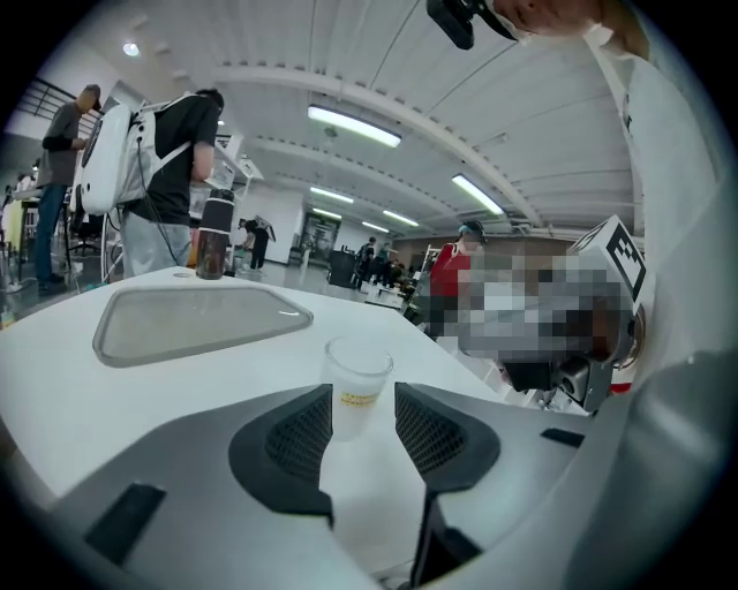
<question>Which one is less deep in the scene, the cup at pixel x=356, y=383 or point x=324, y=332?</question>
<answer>The cup at pixel x=356, y=383</answer>
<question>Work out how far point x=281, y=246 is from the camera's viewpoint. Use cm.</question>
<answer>517.5 cm</answer>
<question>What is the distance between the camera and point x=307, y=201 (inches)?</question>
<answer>189.9 in</answer>
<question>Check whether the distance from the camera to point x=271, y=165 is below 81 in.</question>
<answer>No</answer>
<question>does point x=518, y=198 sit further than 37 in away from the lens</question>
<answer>Yes</answer>
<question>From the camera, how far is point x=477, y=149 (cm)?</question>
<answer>174.9 cm</answer>
